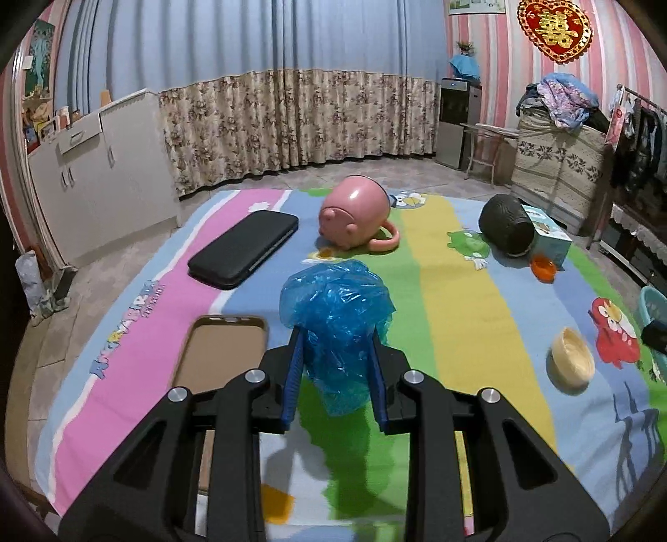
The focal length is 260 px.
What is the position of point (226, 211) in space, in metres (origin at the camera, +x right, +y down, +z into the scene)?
(-0.173, -0.087, 0.386)

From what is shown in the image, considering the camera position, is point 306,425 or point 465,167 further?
point 465,167

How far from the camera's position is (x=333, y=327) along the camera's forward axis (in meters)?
0.100

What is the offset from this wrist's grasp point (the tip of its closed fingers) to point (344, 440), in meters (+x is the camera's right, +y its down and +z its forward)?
(0.007, 0.076, 0.005)

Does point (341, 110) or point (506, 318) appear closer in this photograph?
point (506, 318)

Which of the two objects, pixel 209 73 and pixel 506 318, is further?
pixel 209 73

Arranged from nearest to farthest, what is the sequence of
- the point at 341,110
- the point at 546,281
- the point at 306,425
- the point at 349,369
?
the point at 349,369 → the point at 306,425 → the point at 546,281 → the point at 341,110

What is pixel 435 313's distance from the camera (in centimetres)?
22.2

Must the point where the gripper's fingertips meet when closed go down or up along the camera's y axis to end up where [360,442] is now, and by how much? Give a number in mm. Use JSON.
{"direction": "down", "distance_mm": 77}

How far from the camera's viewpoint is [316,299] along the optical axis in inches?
4.20

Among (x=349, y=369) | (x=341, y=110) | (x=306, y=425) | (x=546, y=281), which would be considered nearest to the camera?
(x=349, y=369)

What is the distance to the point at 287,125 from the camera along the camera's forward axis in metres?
1.956

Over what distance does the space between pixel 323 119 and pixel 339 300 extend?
2.396 m

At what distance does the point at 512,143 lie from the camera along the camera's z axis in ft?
5.974

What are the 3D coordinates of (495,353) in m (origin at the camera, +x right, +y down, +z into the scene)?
(0.138, 0.076, 0.179)

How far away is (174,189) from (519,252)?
6.054ft

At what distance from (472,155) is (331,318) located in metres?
2.802

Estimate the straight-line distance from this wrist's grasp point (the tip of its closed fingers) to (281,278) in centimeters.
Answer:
14.4

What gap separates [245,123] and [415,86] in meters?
1.797

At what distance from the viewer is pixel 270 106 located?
178.4 cm

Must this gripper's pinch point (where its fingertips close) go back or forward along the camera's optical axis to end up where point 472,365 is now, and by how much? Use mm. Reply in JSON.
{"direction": "forward", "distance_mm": 43}

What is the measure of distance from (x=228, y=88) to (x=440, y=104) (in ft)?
7.094

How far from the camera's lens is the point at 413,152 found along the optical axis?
2634mm

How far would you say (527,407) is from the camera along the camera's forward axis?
0.133 m

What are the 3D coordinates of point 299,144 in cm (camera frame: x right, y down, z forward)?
(-30.8, -108.7, 213.0)

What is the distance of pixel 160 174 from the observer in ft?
4.019

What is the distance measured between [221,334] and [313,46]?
2.408 meters
